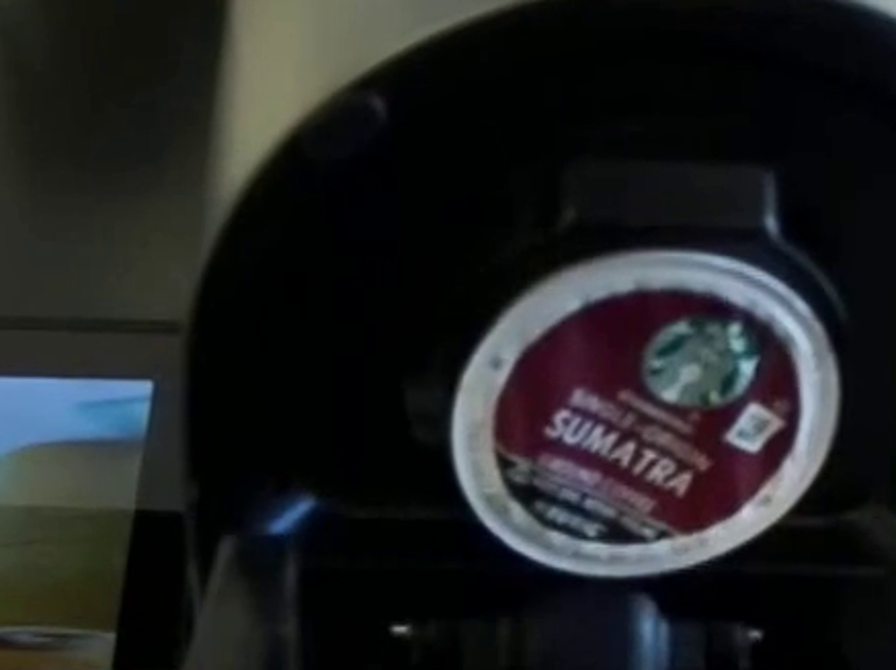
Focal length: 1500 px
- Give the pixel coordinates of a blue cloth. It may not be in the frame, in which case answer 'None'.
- None
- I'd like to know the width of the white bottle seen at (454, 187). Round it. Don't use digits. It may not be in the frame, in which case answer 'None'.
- None
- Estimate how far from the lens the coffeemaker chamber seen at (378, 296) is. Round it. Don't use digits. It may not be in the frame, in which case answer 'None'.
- Nineteen centimetres
